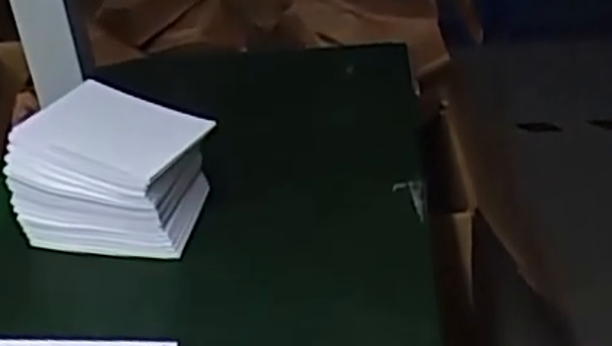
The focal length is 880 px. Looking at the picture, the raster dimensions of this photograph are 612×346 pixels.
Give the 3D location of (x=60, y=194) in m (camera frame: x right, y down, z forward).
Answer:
(-0.154, 0.014, 0.550)

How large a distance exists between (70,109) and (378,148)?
34.0 cm

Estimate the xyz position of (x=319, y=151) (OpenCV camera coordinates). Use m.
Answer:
(0.012, -0.020, 0.798)

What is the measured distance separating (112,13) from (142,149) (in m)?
0.708

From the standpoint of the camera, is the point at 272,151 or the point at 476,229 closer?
the point at 272,151

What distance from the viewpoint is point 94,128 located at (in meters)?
0.546

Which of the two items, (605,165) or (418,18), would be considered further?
(605,165)

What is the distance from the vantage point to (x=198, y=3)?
1.230 metres

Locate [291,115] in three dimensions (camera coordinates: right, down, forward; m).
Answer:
(-0.013, -0.051, 0.768)

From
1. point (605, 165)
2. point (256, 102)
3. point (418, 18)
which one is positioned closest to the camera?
point (256, 102)

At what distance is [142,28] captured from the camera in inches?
47.09

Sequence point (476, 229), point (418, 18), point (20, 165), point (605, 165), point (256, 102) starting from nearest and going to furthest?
point (20, 165) < point (256, 102) < point (476, 229) < point (418, 18) < point (605, 165)

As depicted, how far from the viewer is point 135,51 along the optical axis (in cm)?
114.0

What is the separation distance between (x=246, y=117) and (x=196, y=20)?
464mm

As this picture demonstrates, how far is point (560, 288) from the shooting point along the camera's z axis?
195.7cm

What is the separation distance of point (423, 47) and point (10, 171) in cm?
64.0

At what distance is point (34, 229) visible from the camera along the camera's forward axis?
22.76 inches

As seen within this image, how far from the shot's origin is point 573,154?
182.0 centimetres

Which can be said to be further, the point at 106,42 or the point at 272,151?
the point at 106,42

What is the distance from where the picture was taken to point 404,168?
0.844 meters

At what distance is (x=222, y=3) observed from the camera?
3.992 ft

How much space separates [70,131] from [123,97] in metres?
0.050

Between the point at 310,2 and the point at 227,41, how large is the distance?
0.534 ft
